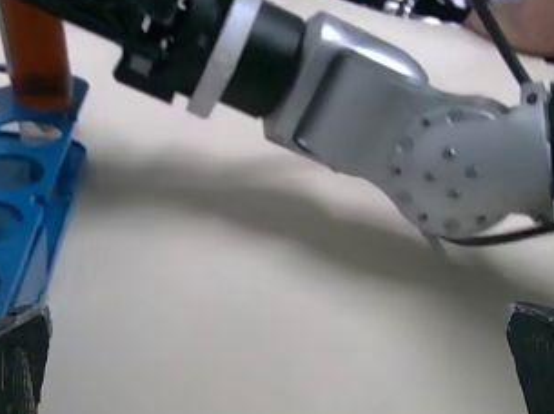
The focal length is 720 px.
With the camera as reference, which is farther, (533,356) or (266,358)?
(266,358)

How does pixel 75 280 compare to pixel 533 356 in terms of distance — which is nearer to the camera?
pixel 533 356

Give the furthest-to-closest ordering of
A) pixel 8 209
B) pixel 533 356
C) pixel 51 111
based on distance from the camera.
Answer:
pixel 51 111 → pixel 8 209 → pixel 533 356

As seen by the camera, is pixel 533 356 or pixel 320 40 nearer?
pixel 533 356

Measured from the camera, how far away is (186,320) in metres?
0.271

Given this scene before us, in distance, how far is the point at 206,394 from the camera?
0.788 ft

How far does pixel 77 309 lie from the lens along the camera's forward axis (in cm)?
26.7

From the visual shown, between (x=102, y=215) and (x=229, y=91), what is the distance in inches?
3.12

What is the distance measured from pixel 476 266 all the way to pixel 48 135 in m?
0.199

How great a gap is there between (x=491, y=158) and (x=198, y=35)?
5.00 inches

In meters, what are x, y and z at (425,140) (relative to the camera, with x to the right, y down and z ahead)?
(0.060, -0.026, 0.302)

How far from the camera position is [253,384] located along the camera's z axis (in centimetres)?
24.8

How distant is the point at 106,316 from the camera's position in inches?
10.46

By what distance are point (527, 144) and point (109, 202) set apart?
18.1cm

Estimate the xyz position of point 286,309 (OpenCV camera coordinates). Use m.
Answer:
(0.003, 0.041, 0.287)

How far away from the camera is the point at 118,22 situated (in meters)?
0.292

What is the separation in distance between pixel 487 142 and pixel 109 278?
160mm

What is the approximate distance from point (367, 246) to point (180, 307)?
0.329ft

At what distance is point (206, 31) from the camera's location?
294 mm

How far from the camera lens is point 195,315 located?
0.901ft

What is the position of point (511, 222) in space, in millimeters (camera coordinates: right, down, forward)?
(114, 8, 364)

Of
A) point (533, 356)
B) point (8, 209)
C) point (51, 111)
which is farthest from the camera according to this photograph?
point (51, 111)

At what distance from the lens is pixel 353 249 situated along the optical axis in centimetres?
33.0
